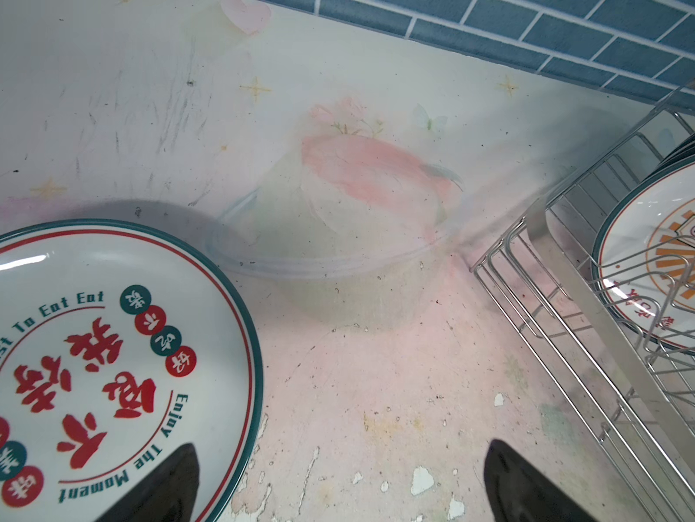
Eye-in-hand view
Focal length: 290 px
The sunburst plate located at (678,266) lies at roughly 10.4 inches from the camera.
The red-character plate located at (69,344) lies at roughly 6.8 inches from the camera.
The spot at (200,335) lies at roughly 7.5 inches from the camera.
The spot at (521,182) lies at roughly 14.3 inches from the camera.
The spot at (417,253) lies at roughly 11.6 inches from the camera.
The spot at (177,185) lies at roughly 10.1 inches from the camera.
The depth of the spot at (134,258) is 7.5 inches.
